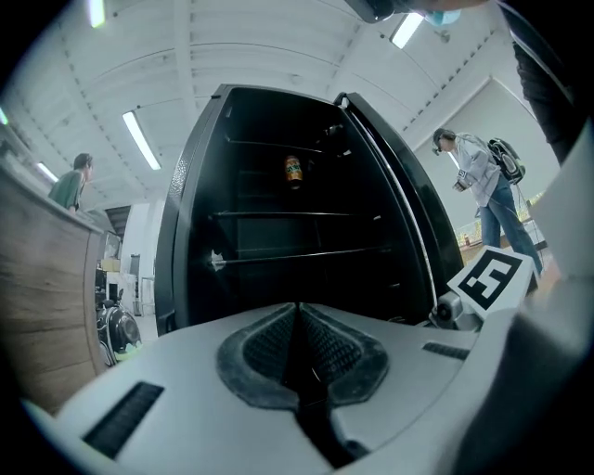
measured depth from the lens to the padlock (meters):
not in this picture
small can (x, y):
294,172
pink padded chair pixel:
not in this picture
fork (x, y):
not in the image
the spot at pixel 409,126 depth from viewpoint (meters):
2.27
